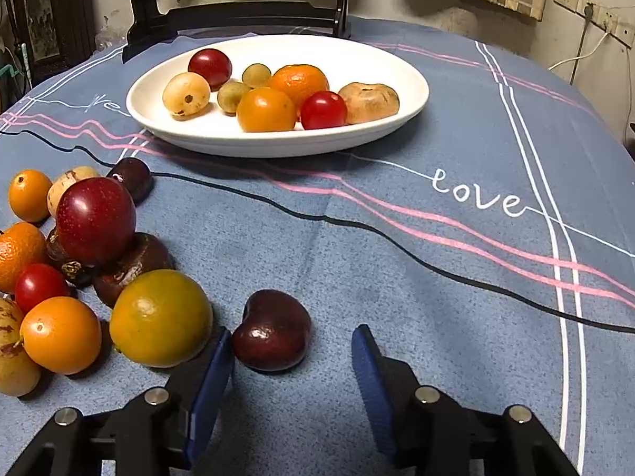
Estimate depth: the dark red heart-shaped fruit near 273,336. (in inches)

4.4

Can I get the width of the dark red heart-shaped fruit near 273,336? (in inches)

1.0

